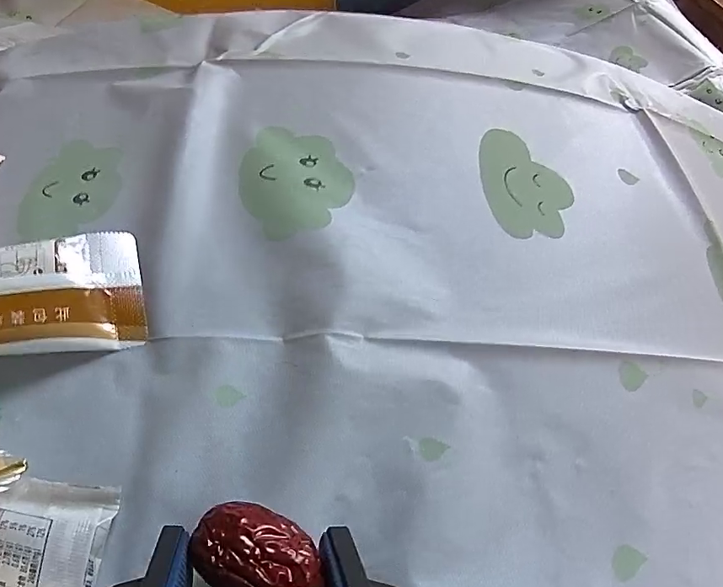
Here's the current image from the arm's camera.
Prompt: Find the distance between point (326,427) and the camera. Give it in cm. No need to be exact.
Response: ~14 cm

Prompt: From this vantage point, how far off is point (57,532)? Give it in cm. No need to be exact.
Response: ~10 cm

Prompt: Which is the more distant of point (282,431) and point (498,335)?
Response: point (498,335)

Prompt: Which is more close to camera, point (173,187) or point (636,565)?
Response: point (636,565)

